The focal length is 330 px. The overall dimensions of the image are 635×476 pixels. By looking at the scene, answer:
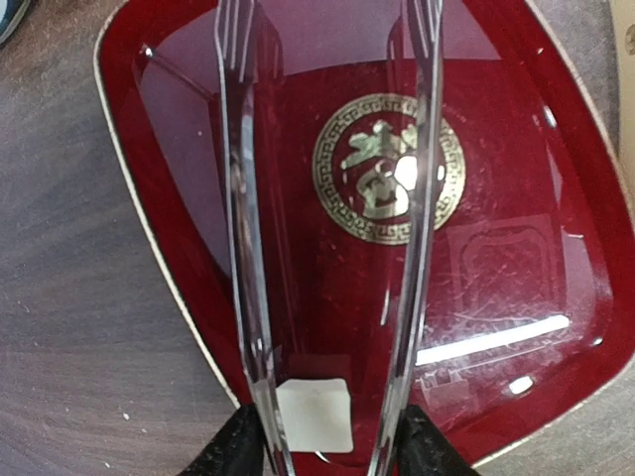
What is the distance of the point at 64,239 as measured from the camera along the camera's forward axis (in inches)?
5.12

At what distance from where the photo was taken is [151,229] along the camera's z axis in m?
0.105

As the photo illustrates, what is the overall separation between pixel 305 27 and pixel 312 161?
0.057 meters

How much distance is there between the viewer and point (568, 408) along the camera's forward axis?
10.0 centimetres

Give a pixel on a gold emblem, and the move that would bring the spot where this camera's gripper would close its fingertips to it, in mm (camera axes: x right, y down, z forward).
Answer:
(388, 168), offset (21, -81, 22)

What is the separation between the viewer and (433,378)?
12.0cm

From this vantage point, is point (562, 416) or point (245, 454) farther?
point (562, 416)

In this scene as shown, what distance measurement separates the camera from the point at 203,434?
5.18 inches

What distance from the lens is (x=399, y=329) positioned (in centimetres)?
11.9

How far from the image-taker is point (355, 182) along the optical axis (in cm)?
11.6

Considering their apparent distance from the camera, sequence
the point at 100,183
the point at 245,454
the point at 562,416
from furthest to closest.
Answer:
the point at 100,183, the point at 562,416, the point at 245,454

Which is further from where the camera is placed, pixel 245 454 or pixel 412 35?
pixel 412 35

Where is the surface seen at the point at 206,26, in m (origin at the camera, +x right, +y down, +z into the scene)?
(-0.051, -0.095, 0.116)

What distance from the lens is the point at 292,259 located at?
120mm

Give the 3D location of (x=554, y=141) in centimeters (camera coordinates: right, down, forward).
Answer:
(9.2, -4.3, 10.9)

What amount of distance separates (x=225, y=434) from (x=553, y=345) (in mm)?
129

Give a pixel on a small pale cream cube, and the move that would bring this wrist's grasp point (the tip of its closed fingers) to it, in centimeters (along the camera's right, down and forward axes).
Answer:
(315, 415), offset (-0.5, 0.5, 1.3)

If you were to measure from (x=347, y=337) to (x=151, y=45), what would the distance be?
152mm

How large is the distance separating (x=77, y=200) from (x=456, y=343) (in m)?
0.179
